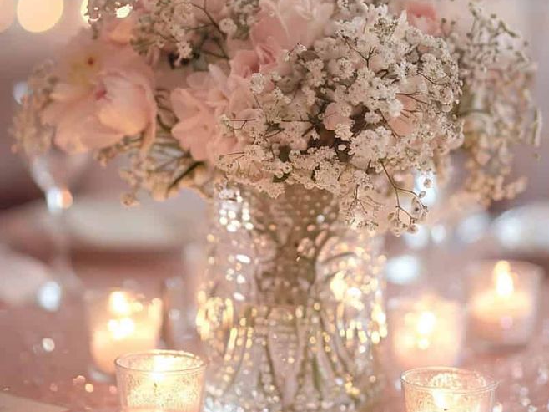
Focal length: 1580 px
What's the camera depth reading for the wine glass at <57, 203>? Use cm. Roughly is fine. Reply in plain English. From where the picture was taken, the wine glass at <57, 203> is about 148 cm away.
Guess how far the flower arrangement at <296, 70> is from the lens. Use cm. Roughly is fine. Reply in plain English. Looking through the camera, the flower arrangement at <296, 70> is about 96 cm away.
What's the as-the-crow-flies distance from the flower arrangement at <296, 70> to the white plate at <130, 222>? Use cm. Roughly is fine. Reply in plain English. A straight line from the flower arrangement at <296, 70> to the white plate at <130, 222> would be 69 cm long.
